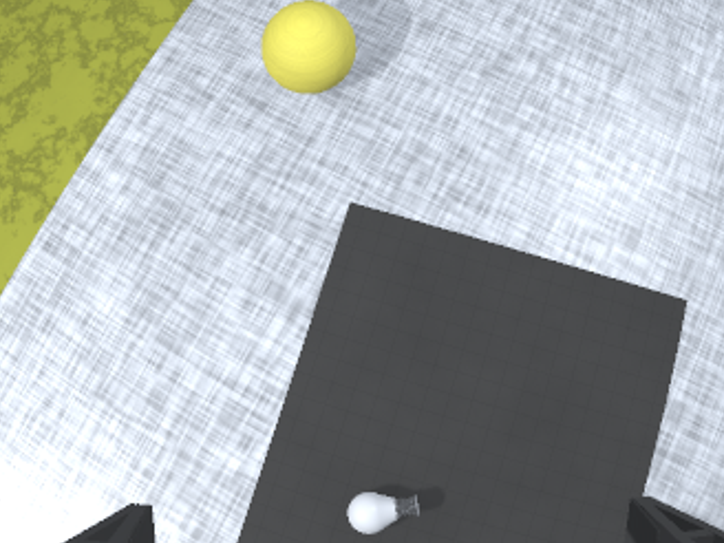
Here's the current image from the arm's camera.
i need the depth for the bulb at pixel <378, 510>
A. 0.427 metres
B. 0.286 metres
A.
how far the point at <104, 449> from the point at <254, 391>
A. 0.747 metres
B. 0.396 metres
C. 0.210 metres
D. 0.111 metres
D.
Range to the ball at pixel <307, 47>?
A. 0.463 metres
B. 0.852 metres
A.
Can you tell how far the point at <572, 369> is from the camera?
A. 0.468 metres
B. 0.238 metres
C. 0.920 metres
A.
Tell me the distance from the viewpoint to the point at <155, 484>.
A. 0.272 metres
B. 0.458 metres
B.
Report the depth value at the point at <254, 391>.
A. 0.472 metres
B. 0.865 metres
A.
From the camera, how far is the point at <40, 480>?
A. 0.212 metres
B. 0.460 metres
B.
